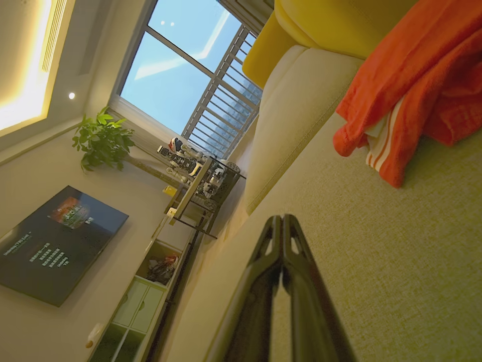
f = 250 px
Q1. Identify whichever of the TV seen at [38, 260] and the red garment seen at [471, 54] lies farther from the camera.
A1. the TV

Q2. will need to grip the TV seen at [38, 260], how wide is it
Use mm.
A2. around 782 millimeters

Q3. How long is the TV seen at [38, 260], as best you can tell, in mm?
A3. around 1185 millimeters

